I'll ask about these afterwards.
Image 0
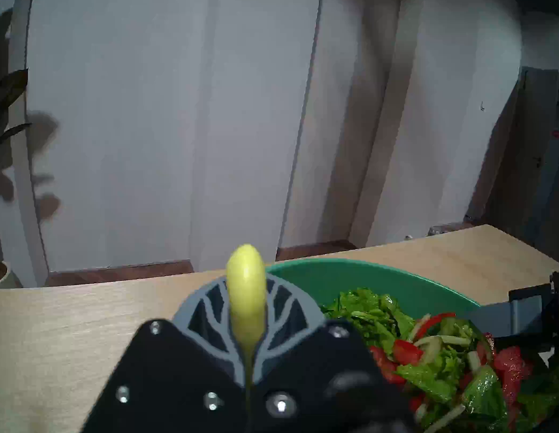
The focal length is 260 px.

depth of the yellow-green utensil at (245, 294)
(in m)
0.098
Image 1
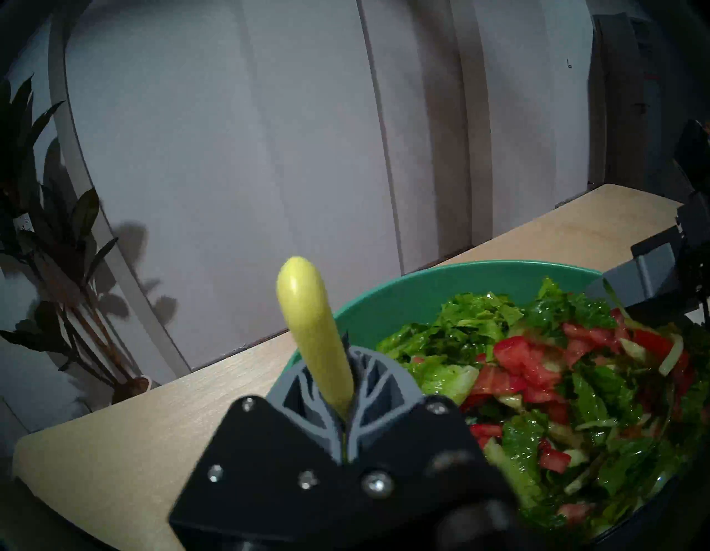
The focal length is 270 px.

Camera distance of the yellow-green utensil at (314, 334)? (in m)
0.074
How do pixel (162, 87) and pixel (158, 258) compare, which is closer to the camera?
pixel (162, 87)
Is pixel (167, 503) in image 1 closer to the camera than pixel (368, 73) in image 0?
Yes.
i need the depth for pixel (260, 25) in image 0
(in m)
1.045
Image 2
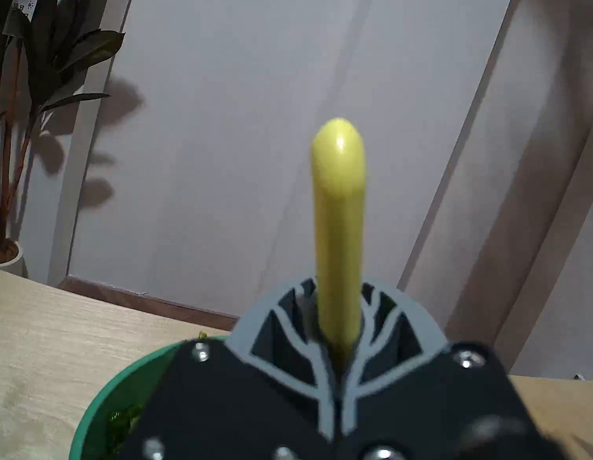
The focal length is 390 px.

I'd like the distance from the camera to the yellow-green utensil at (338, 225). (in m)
0.079
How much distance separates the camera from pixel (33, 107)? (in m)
1.131
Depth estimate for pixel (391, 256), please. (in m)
1.529
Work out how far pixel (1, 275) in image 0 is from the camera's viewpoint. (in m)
0.806
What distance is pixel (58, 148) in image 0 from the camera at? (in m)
0.996
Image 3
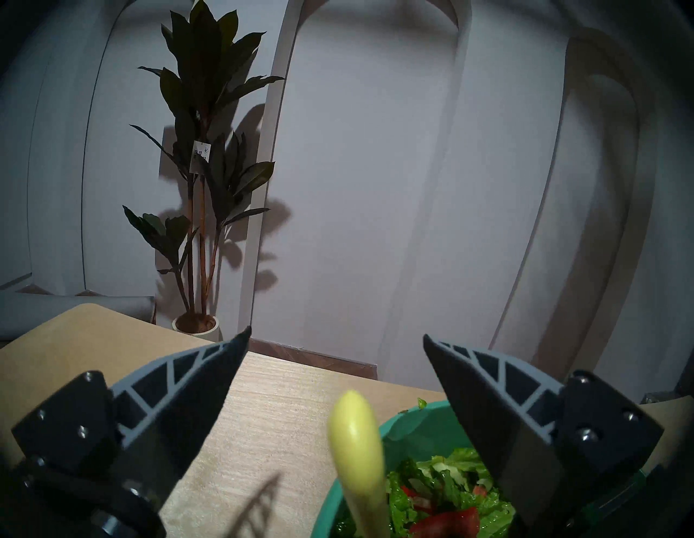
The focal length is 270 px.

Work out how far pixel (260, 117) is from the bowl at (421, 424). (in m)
1.251
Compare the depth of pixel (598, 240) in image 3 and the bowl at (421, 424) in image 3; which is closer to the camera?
bowl at (421, 424) in image 3
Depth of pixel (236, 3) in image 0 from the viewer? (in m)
0.958
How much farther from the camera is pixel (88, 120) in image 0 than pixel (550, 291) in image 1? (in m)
0.853
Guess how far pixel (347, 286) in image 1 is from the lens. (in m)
1.483
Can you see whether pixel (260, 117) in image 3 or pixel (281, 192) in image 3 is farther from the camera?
pixel (281, 192) in image 3
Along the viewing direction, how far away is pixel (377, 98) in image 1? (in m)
1.376
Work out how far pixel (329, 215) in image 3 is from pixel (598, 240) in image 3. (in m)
1.580
